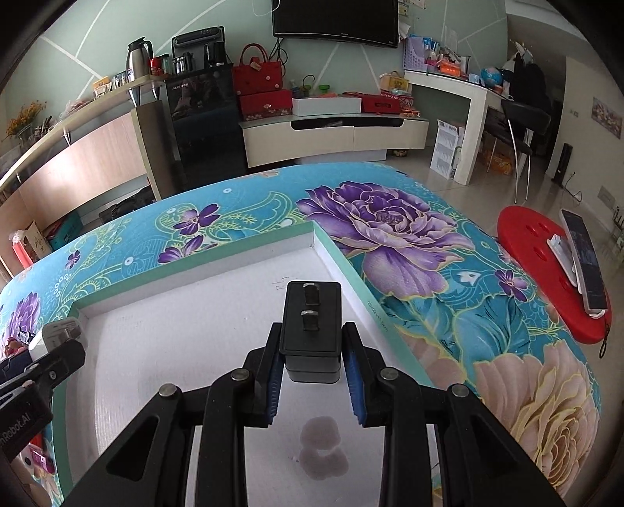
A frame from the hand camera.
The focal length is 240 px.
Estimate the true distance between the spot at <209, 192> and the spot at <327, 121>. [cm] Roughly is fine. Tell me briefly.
I get 113 cm.
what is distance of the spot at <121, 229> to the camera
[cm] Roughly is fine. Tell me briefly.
Somewhere near 29 cm.
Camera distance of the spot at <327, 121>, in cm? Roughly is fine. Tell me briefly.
About 117 cm.
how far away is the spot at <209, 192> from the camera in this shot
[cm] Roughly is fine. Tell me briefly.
I'd say 33 cm.
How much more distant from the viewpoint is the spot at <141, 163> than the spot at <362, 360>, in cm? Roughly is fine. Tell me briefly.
93 cm.
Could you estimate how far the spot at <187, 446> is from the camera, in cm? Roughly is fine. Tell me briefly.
The depth is 5 cm.
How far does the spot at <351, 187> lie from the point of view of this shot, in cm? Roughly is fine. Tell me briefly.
I'd say 32 cm.
